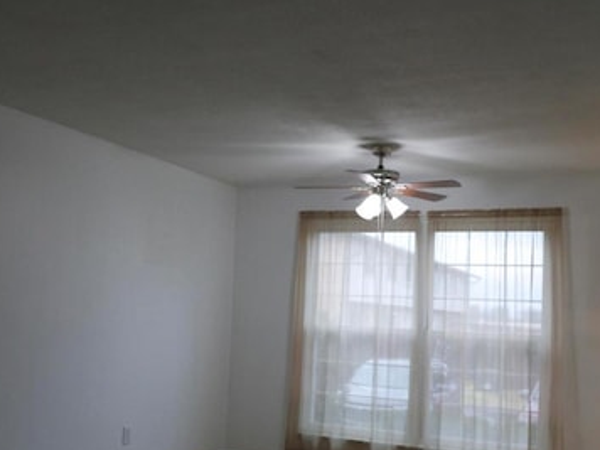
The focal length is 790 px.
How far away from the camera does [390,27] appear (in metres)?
3.16

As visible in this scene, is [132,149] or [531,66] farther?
[132,149]

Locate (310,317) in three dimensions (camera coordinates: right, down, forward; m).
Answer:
(0.09, 0.80, 6.82)

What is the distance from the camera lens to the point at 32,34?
3.32 metres

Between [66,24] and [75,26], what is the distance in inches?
1.4

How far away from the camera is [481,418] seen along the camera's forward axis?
615 centimetres

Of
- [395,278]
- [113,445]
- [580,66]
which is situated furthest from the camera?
[395,278]

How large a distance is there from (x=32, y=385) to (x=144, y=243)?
1504 mm

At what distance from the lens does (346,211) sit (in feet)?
22.3

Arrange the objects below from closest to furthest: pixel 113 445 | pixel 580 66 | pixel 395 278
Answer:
pixel 580 66
pixel 113 445
pixel 395 278

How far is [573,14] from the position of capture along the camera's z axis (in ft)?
9.84

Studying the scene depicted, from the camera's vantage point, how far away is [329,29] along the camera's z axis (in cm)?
318

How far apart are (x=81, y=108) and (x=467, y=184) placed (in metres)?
3.22

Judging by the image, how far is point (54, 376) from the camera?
195 inches

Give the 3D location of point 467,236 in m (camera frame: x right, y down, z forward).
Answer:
(1.32, 0.10, 6.35)

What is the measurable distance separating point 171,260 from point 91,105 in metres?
2.04

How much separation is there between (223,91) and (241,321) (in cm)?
339

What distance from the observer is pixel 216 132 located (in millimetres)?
5001

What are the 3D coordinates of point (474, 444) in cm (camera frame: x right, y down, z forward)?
(134, 169, 614)

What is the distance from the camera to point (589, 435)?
5.93 metres

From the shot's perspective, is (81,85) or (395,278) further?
(395,278)

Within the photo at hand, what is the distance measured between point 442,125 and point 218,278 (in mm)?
2910

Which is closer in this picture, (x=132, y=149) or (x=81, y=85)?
(x=81, y=85)
